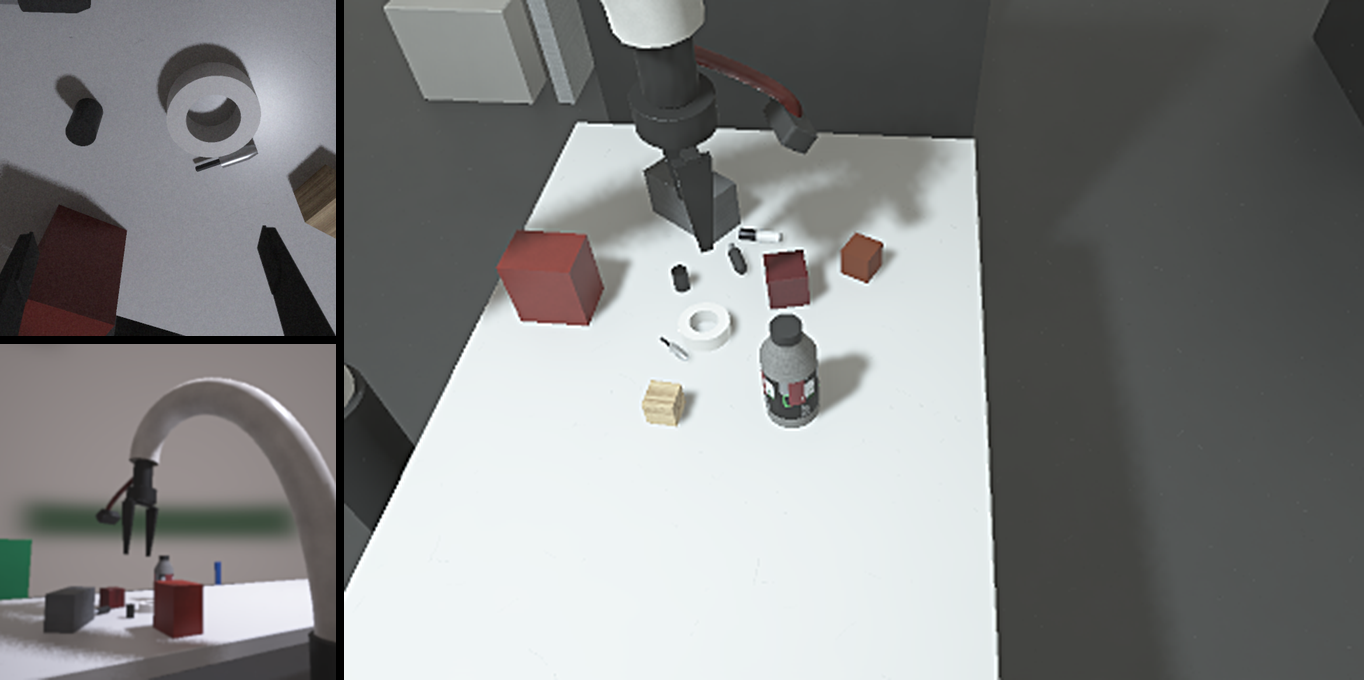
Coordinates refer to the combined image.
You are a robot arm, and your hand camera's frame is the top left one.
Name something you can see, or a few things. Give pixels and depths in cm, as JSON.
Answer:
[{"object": "plug", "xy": [232, 158], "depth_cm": 24.7}, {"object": "block", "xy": [332, 202], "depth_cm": 24.1}, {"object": "cap", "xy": [84, 122], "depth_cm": 21.1}]

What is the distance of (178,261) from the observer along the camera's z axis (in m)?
0.328

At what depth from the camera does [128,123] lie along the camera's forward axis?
0.243 metres

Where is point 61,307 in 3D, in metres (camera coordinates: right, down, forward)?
(-0.067, 0.087, 0.230)

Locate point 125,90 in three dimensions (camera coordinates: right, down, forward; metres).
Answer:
(-0.026, -0.048, 0.228)

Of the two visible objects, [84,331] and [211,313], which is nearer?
[84,331]

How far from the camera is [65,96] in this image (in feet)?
0.759

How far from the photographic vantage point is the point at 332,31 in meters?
0.206

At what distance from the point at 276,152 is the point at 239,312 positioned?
19.7 cm

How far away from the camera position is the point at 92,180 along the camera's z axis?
273mm

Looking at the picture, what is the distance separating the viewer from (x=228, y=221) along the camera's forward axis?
0.975ft

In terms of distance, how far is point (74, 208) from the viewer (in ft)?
0.953

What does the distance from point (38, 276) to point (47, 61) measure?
0.442 ft

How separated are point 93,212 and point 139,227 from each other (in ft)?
0.130

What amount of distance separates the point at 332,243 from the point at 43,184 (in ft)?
0.777

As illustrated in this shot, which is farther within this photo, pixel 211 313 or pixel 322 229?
pixel 211 313

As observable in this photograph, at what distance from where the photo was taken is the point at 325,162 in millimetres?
260
